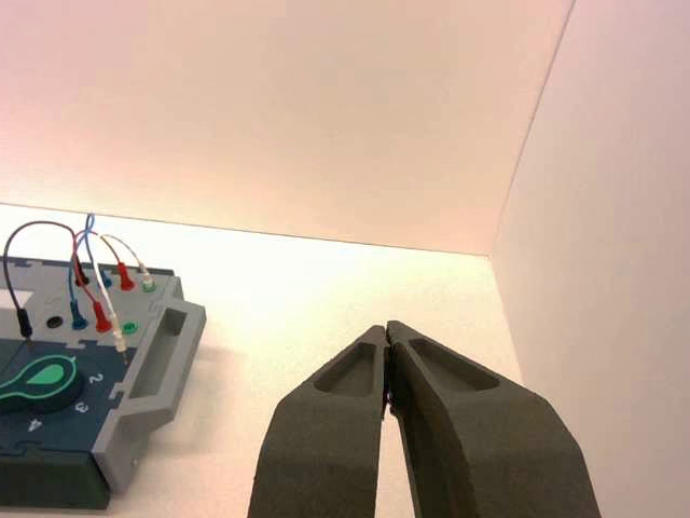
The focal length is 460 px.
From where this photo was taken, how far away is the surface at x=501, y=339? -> 58.2 cm
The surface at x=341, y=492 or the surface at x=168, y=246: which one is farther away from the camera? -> the surface at x=168, y=246
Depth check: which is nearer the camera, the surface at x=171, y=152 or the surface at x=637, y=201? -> the surface at x=637, y=201
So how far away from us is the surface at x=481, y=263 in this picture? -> 69.4 cm
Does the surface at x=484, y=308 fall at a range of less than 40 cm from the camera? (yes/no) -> no
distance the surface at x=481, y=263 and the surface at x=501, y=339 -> 14.8 cm
